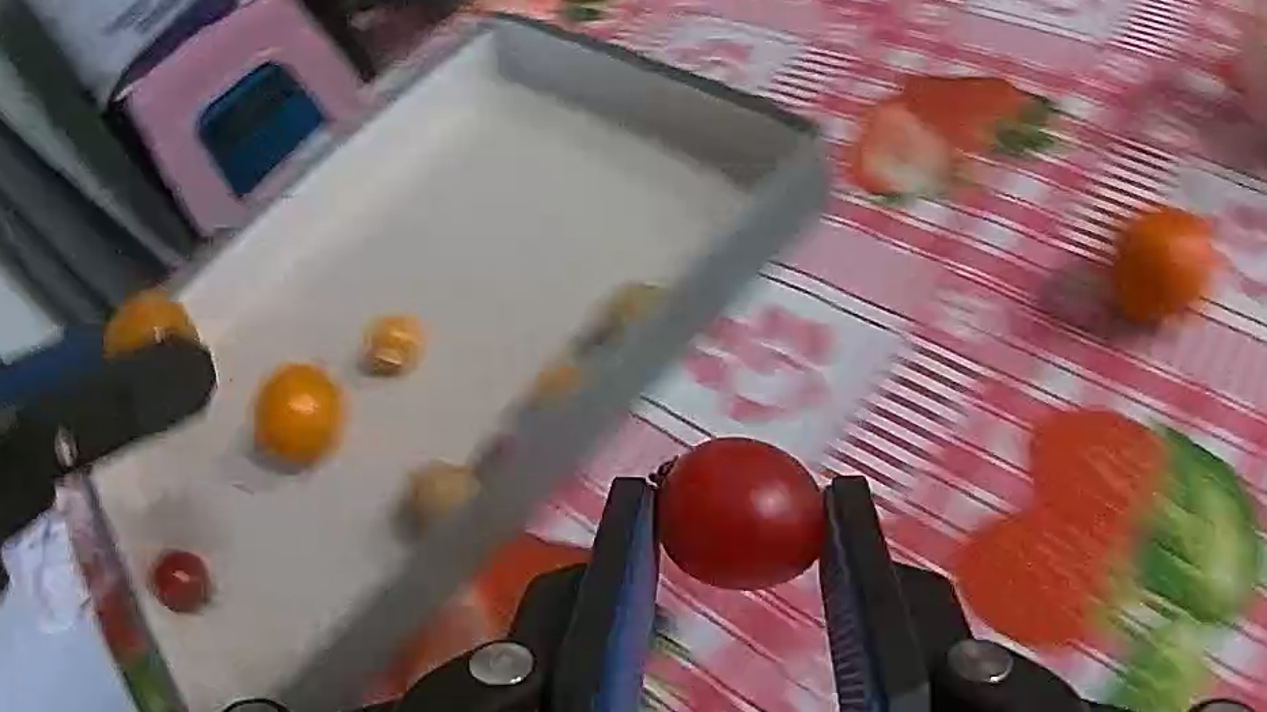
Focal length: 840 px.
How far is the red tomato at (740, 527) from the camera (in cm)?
13.3
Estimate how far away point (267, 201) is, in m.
0.343
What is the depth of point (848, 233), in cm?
29.9
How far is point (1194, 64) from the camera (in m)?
0.316
